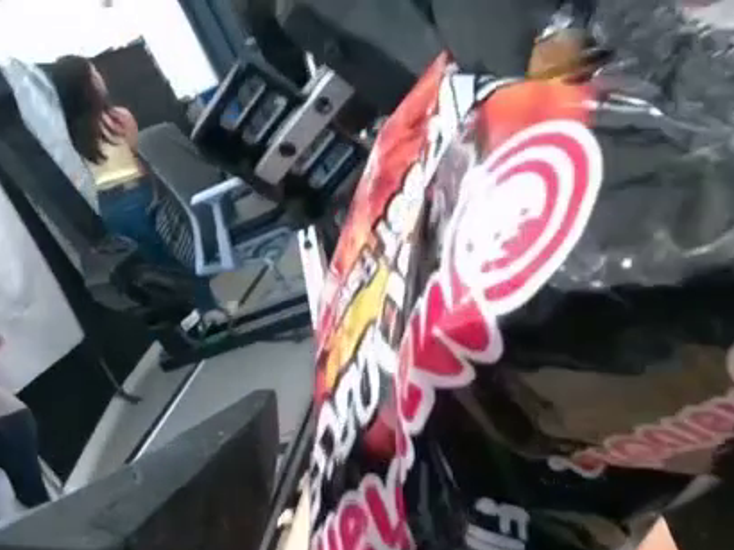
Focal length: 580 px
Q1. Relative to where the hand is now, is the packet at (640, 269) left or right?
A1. From what I can see, right.

